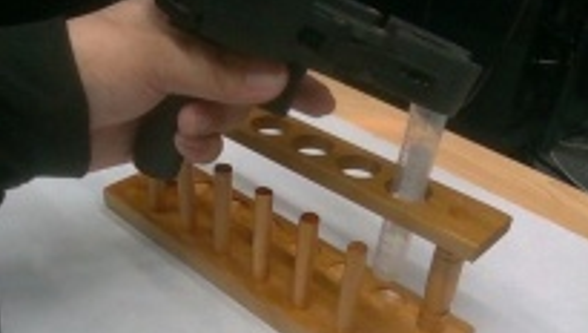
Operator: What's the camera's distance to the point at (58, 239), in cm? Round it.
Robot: 38
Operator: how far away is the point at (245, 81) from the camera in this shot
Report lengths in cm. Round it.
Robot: 26
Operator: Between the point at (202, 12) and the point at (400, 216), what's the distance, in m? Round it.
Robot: 0.13
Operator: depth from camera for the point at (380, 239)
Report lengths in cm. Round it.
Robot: 32
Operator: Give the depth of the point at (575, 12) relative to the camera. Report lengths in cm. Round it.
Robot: 176
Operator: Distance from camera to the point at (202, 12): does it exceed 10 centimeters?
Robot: Yes
